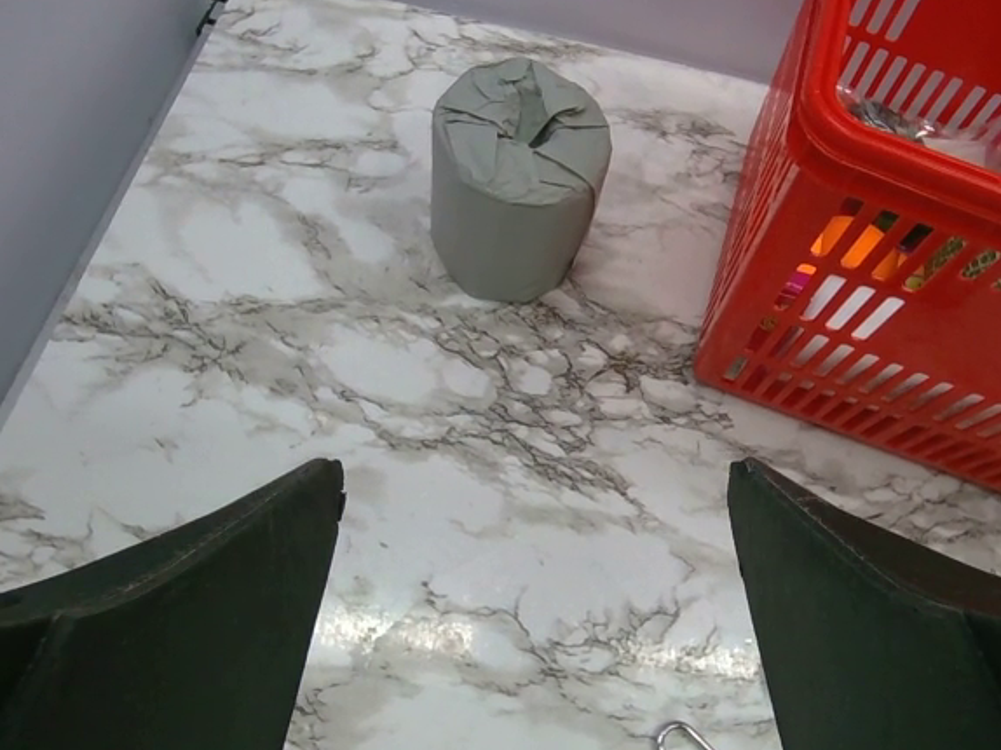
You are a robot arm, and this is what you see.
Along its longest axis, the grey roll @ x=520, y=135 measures 14.9 centimetres.
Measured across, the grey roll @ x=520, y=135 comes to 10.0 centimetres.
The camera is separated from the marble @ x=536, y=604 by 38.6 centimetres.
